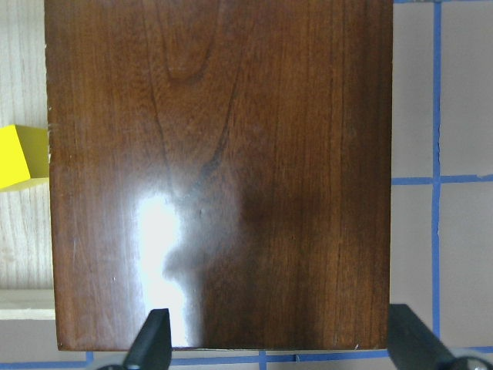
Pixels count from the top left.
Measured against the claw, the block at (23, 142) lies left.
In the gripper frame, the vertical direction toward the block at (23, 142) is up.
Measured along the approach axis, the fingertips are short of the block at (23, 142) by 16.1cm.
